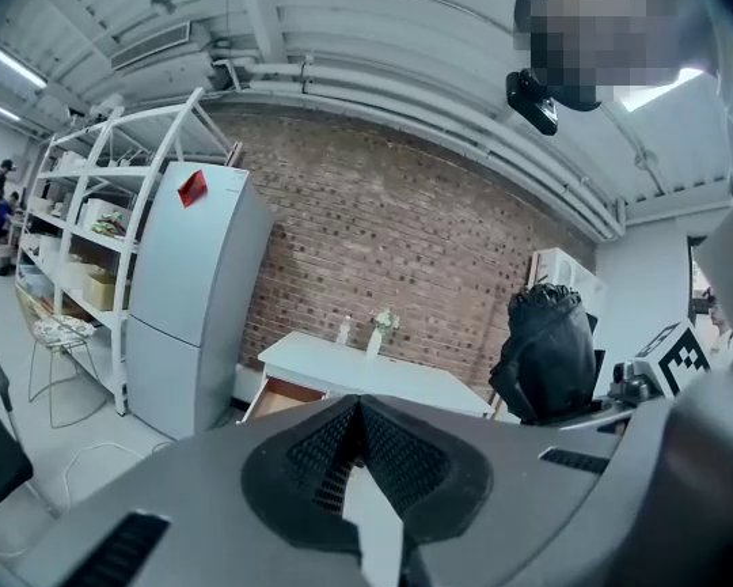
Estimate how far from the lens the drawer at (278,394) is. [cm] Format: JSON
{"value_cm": 89.6}
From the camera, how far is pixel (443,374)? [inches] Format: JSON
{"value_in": 53.8}
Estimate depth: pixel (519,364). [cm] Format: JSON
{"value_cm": 16.3}
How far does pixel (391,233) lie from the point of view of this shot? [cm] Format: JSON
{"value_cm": 144.3}
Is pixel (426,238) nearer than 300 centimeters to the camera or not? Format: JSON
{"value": true}
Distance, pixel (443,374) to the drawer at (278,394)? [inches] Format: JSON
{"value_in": 42.8}
